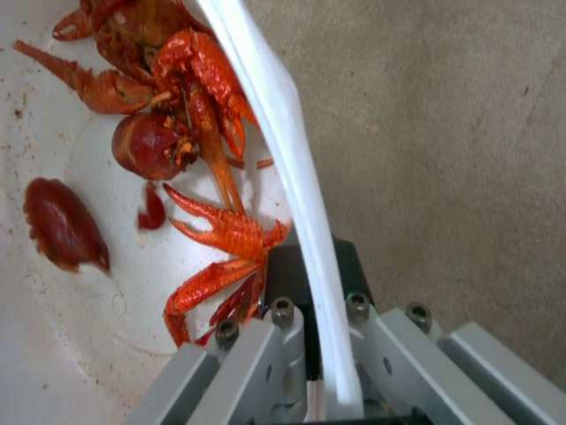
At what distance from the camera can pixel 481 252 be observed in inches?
26.09

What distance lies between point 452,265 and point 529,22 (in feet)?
1.31

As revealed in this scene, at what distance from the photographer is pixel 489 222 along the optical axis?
2.099ft

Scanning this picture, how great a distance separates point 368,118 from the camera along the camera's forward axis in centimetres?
69.5

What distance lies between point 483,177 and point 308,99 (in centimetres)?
42.1

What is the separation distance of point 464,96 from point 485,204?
18.4 cm

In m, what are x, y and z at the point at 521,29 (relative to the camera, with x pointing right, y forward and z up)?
(0.449, 0.541, 0.267)

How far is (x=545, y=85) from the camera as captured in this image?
1.790ft

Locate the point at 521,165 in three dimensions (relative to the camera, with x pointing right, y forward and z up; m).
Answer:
(0.489, 0.590, 0.080)

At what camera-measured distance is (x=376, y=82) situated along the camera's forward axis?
66.9cm

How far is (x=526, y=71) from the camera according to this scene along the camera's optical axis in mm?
552

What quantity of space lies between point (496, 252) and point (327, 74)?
0.50 metres

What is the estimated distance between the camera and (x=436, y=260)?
709 millimetres

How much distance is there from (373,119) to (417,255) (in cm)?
27.8

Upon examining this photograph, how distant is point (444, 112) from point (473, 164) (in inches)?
4.19

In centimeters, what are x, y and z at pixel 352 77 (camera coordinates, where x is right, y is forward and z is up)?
(16.5, 68.6, 25.0)

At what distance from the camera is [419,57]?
2.039 feet

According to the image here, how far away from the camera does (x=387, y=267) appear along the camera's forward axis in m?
0.77
